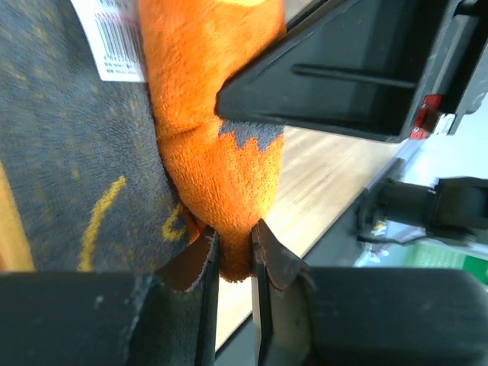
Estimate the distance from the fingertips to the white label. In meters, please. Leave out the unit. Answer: 0.100
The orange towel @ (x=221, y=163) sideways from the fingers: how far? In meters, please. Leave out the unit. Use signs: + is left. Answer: +0.006
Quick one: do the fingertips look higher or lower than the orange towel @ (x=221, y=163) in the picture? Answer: lower
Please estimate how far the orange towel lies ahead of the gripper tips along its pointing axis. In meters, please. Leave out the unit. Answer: 0.007
